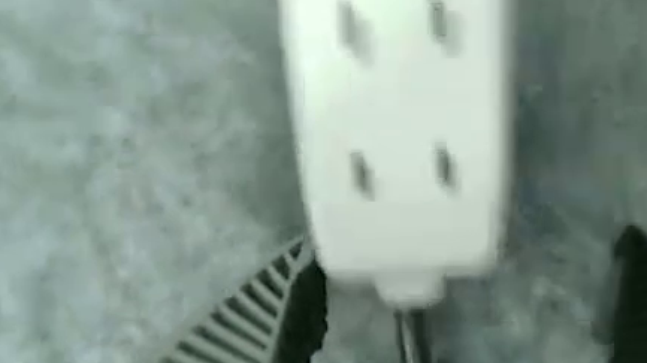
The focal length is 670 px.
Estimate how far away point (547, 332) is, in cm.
13.2
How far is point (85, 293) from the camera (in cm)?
12.4
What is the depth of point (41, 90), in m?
0.111
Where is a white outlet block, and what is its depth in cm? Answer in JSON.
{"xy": [396, 36], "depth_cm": 9.2}
